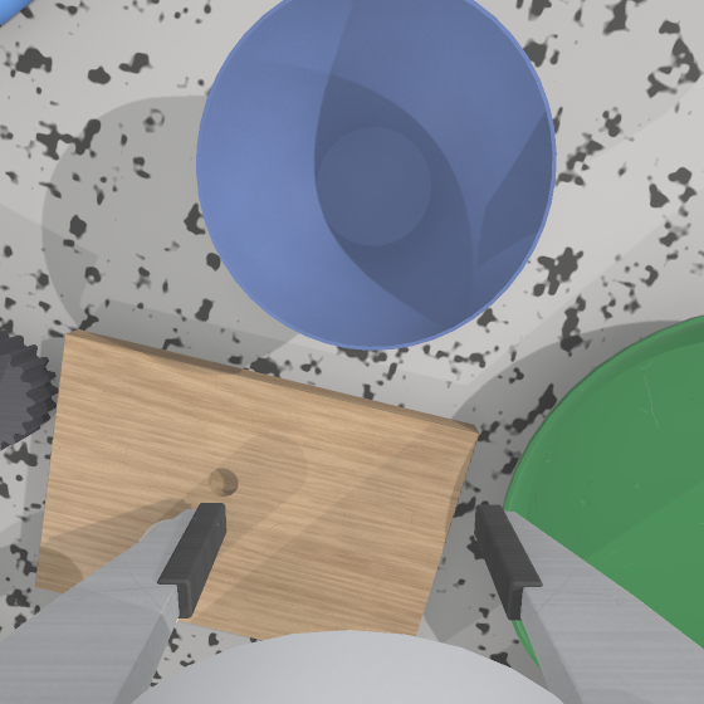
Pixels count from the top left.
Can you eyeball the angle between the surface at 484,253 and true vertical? 30 deg.
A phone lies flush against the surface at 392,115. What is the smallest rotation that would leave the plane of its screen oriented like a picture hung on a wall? 39 deg.
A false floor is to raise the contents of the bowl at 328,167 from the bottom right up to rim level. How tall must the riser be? 45 millimeters.
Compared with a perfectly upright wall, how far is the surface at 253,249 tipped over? 29 deg.
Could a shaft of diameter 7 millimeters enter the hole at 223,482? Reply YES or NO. YES.
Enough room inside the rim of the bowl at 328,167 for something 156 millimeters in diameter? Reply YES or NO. NO.
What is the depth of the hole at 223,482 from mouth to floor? 5 millimeters.
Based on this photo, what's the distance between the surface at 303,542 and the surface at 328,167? 144 millimeters.
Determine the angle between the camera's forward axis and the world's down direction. 13 deg.
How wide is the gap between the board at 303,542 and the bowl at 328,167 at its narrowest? 42 millimeters.
